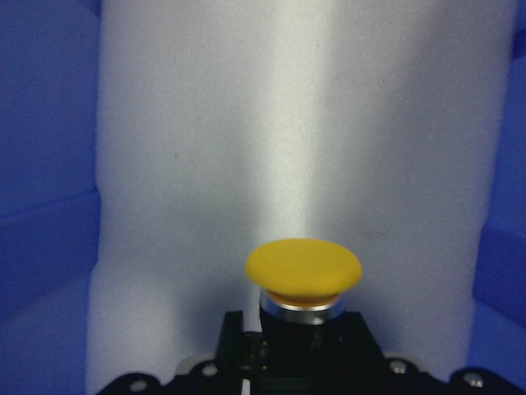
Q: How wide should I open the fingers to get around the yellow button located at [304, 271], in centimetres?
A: 4.4 centimetres
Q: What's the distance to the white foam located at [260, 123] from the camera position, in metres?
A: 0.165 metres
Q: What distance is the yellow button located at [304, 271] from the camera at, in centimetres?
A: 14.0 centimetres
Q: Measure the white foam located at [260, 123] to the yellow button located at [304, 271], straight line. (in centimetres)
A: 6.7 centimetres
